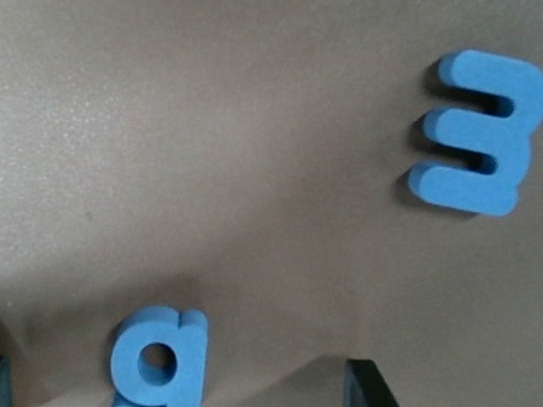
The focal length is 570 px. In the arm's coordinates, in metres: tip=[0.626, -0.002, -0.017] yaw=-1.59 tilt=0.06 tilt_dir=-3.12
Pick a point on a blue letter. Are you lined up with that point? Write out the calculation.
Blue letter: pixel (155, 406)
Where the gripper would land: (178, 386)
Error right in the image ≈ -0.005 m
Error up in the image ≈ 0.004 m
Image right, in the arm's axes = (cos(yaw), sin(yaw)) = (cos(-1.59), sin(-1.59)) = (-0.019, -1.000)
Image up, in the arm's axes = (-sin(yaw), cos(yaw)) = (1.000, -0.019)
Move = error right × image right + error up × image up = -0.005 × (-0.019, -1.000) + 0.004 × (1.000, -0.019) = (0.004, 0.005) m
New position = tip + move = (0.626, -0.002) + (0.004, 0.005) = (0.630, 0.003) m
Length of the move = √(0.004² + 0.005²) = 0.006 m
Lined up (within 0.02 m)? 0.006 < 0.02, so yes
